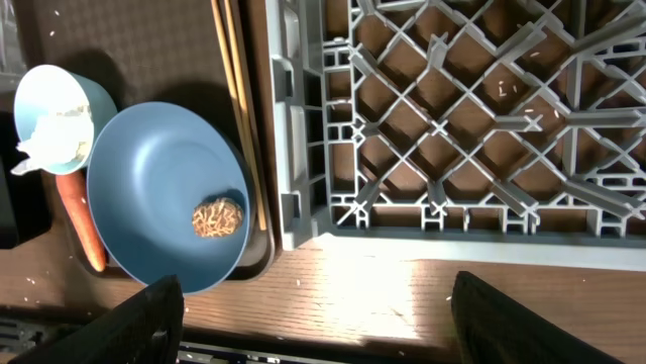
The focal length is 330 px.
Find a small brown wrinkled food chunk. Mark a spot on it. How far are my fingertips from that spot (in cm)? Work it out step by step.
Where the fingertips would meet: at (319, 300), depth: about 9.5 cm
Small brown wrinkled food chunk: at (218, 216), depth: about 34.5 cm
Forward = object depth - fingertip depth = 34.5 - 9.5 = 25.0 cm
Right of the fingertips: about -10.6 cm
Down from the fingertips: about 0.4 cm
Distance = sqrt(forward^2 + right^2 + down^2) = sqrt(25.0^2 + (-10.6)^2 + 0.4^2) = 27.2 cm
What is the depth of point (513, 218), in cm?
27.7
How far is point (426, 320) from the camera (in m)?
0.330
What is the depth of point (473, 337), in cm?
8.7
